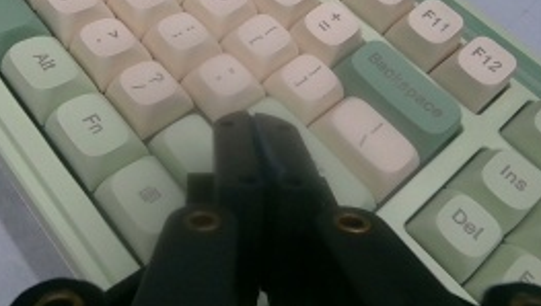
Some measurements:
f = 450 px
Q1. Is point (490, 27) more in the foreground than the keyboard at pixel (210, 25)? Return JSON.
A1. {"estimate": false}

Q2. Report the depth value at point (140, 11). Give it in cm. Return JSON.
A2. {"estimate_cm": 12.6}

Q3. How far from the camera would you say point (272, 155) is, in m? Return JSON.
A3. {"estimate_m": 0.086}

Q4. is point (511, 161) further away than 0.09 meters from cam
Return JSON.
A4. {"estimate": true}

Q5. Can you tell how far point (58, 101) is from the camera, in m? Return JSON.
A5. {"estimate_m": 0.108}

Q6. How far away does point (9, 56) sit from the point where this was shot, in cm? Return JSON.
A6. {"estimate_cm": 10.8}

